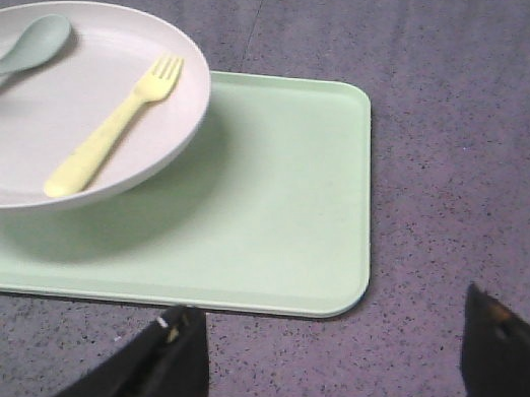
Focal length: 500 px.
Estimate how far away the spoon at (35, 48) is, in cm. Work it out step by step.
Actual size: about 3.2 cm
Opposite edges: (21, 34), (47, 60)
Apparent size = sqrt((47 - 21)^2 + (60 - 34)^2) = 37 px
Depth = focal length * actual size / apparent size = 500 * 3.2 / 37 = 43.2 cm
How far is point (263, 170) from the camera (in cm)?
42.1
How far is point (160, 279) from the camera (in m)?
0.345
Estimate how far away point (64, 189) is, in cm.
36.3
